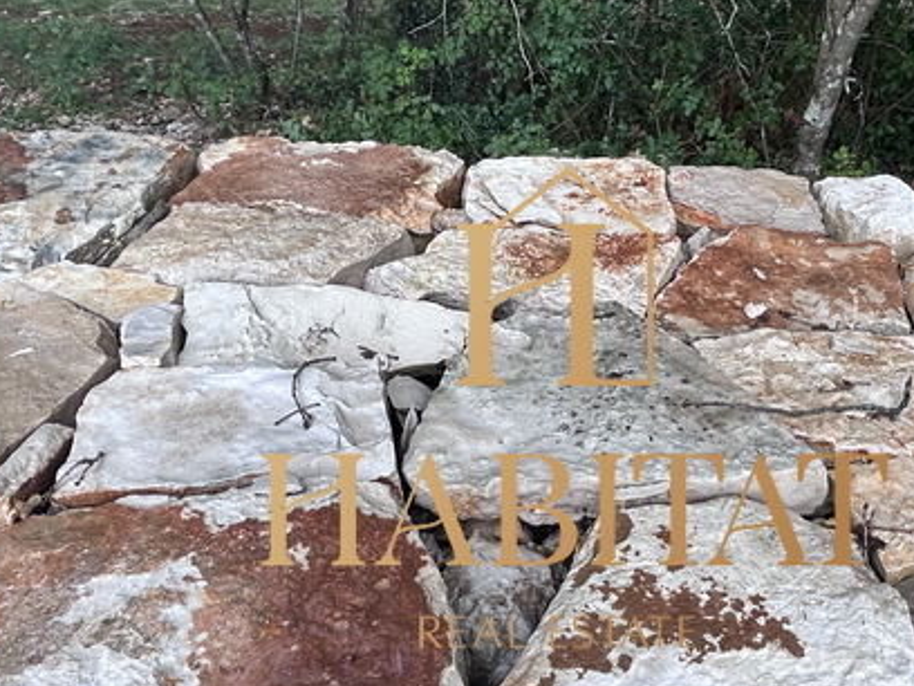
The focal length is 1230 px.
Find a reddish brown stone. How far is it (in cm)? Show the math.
Pixel: (330, 178)
Edge pixels: (184, 187), (458, 184)
Apparent size = √((458 - 184)² + (187 - 184)²) = 274 px
Physical size ≈ 37.6 cm
Distance = focal length × physical size / apparent size = 1230 × 37.6 / 274 = 168.8 cm
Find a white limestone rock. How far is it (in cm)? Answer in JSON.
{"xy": [706, 675], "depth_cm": 101.1}
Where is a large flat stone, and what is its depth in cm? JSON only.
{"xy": [137, 675], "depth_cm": 98.6}
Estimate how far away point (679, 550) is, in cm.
112.3
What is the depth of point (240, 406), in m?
1.247
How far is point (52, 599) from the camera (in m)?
1.036
